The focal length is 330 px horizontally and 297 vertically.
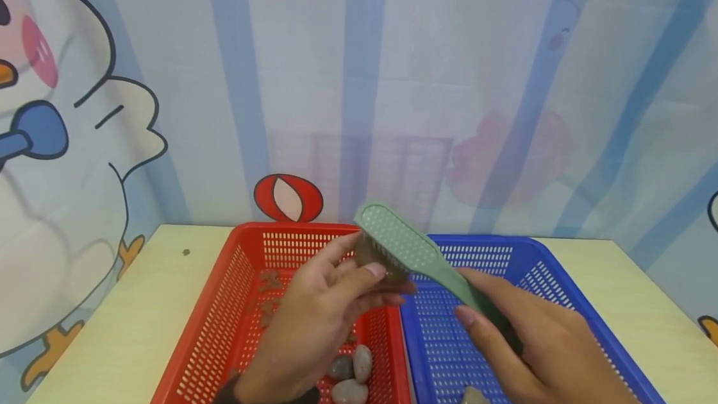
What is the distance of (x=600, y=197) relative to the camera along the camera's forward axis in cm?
68.3

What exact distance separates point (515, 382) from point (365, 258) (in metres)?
0.140

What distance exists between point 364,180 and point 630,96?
0.455m

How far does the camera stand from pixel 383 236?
0.900 feet

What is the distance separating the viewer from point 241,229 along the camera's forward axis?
541 mm

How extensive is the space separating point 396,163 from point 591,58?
336mm

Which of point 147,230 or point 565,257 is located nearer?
point 147,230

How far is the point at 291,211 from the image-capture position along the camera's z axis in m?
0.682

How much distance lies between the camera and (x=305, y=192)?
0.657 metres

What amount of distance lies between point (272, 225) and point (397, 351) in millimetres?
302

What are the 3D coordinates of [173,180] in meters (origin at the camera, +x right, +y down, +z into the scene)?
(-0.362, -0.047, 0.635)

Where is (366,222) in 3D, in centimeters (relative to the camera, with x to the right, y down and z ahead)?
(0.6, 1.9, 28.0)

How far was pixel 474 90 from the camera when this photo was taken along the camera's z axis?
534 millimetres

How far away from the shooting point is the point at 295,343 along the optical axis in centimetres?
22.2

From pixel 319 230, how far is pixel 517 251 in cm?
35.0

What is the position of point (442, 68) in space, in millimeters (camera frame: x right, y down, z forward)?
(126, -225, 511)

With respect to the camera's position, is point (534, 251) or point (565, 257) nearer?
point (534, 251)

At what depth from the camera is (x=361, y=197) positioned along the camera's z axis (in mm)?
660

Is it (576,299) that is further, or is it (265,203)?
(265,203)

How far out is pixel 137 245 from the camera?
615 millimetres

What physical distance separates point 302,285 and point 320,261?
2.9 centimetres

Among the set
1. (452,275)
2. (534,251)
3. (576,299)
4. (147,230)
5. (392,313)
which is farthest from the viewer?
(147,230)

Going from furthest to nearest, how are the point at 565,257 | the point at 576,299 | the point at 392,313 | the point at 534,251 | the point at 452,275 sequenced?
1. the point at 565,257
2. the point at 534,251
3. the point at 576,299
4. the point at 392,313
5. the point at 452,275
